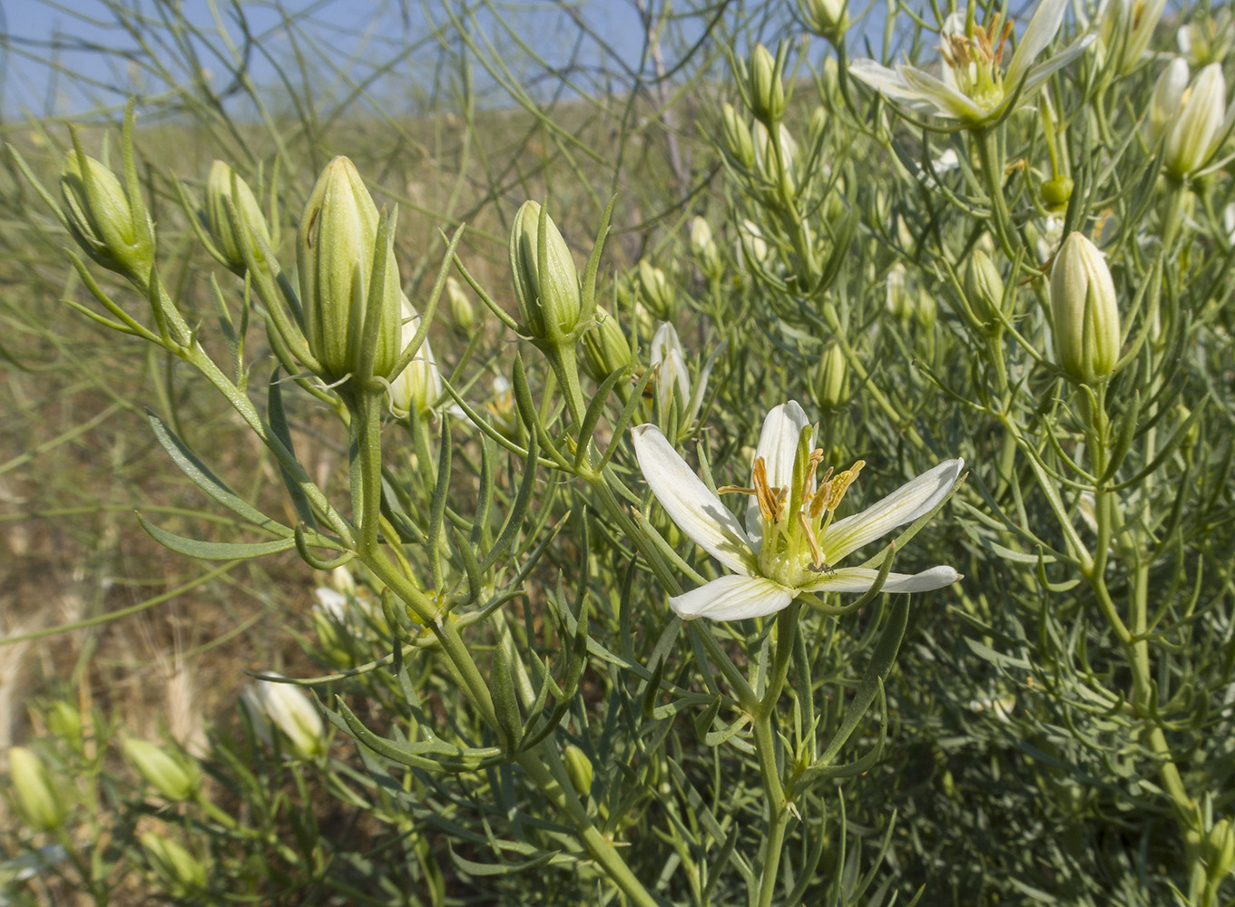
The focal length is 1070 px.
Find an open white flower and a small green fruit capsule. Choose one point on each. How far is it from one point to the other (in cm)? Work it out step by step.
Open white flower: at (784, 522), depth ≈ 11.8 cm
Small green fruit capsule: at (346, 276), depth ≈ 9.3 cm
Gap across the image ≈ 4.8 cm
Depth gap = 11.8 - 9.3 = 2.5 cm
Distance = √(gap across the image² + depth gap²) = √(4.8² + 2.5²) = 5.4 cm
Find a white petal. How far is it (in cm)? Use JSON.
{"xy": [889, 585], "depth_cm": 9.6}
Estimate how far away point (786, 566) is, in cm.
11.4
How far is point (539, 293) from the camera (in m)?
0.109
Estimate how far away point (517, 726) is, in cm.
11.3
